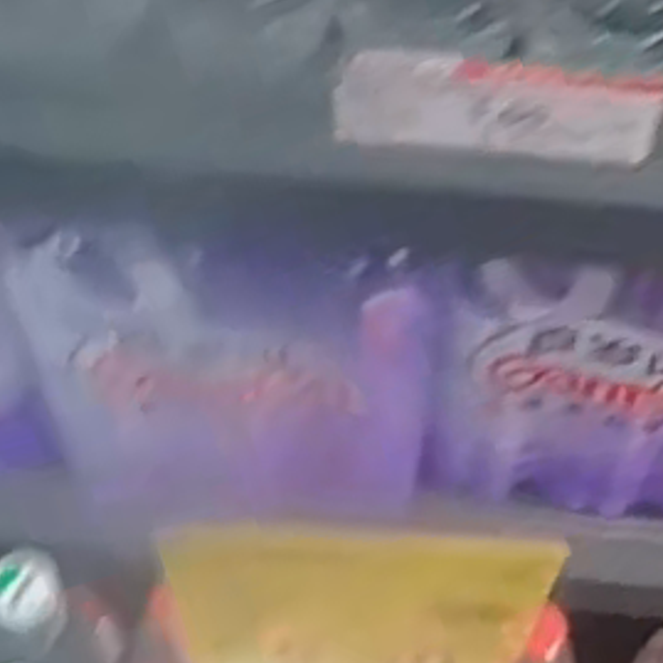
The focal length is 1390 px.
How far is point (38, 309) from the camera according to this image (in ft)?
1.949

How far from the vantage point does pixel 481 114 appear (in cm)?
45.1

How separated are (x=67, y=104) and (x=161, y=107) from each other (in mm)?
34

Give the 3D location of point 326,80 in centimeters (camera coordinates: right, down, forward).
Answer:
(-0.1, -7.8, 45.0)

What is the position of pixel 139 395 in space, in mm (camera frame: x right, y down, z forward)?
(-88, 30, 644)

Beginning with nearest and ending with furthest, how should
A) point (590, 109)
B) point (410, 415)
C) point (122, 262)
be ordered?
point (590, 109) < point (122, 262) < point (410, 415)

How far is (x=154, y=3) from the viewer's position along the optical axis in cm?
45.7

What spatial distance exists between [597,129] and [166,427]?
0.952 feet

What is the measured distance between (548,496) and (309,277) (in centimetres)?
22.0

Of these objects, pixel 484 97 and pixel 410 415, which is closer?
pixel 484 97

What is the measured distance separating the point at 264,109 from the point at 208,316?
14.6 cm

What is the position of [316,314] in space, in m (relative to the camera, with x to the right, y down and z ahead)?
(-0.006, -0.007, 0.583)

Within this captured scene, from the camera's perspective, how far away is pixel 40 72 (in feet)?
1.579

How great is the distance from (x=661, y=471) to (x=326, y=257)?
0.227 m

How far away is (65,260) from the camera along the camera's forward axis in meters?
0.568

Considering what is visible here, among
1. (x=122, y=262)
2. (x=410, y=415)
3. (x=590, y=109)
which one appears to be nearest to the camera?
(x=590, y=109)

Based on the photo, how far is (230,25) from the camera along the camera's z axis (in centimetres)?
44.8

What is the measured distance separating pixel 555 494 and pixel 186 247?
0.844ft

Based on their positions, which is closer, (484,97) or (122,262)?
(484,97)

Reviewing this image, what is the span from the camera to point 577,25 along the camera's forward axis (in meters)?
0.460

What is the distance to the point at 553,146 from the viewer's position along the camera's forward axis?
17.82 inches

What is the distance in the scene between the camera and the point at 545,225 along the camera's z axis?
1.699 feet
